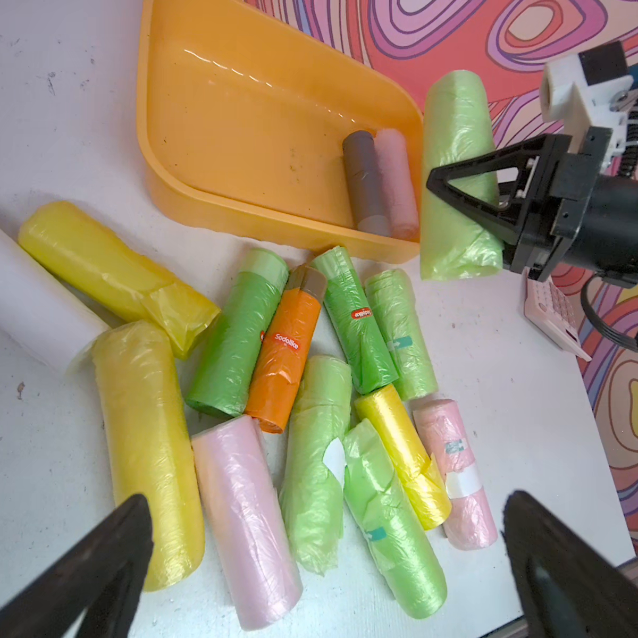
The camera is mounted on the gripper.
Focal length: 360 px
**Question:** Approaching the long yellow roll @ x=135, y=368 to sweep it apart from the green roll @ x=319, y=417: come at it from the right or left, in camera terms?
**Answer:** right

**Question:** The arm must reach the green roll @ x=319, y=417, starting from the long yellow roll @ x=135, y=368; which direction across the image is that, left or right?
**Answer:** right

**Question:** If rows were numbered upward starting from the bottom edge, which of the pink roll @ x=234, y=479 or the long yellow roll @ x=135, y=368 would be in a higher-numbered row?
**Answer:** the long yellow roll

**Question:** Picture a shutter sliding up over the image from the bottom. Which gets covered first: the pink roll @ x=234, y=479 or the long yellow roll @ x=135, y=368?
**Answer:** the pink roll

